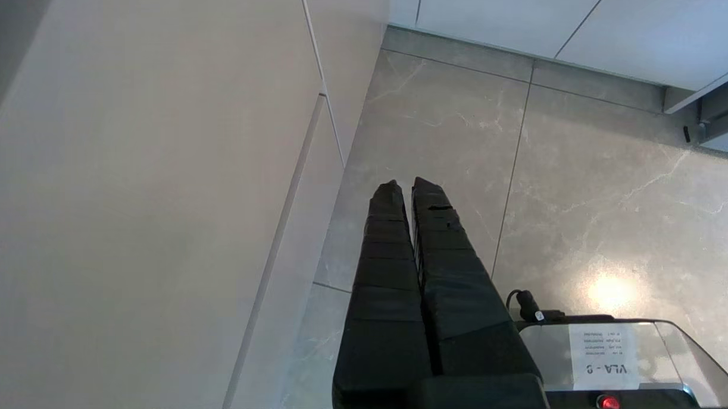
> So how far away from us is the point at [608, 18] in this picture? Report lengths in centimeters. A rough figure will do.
71
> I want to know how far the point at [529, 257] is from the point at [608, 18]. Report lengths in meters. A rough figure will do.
0.49
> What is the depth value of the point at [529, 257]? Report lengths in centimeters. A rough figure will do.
86
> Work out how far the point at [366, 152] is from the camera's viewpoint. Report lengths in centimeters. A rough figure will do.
89
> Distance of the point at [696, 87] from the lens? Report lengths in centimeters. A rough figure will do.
82
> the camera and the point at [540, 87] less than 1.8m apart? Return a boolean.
true
